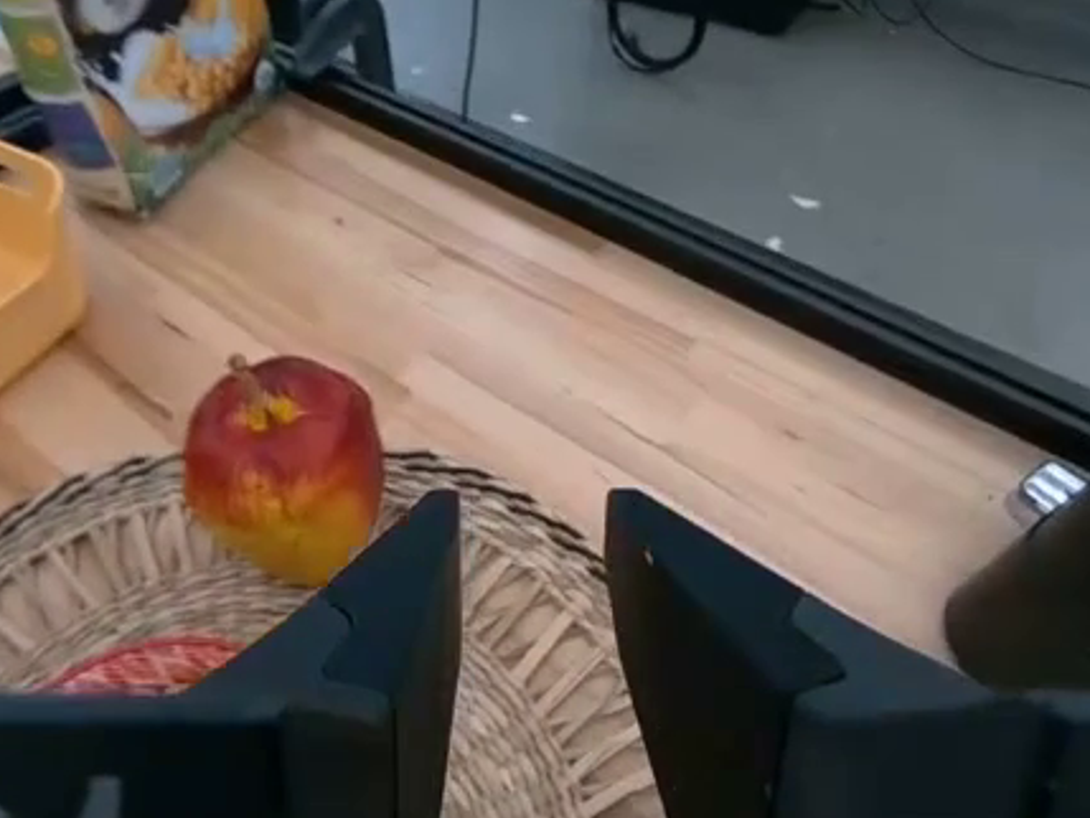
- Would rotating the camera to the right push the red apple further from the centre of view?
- Yes.
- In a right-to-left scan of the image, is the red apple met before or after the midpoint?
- After.
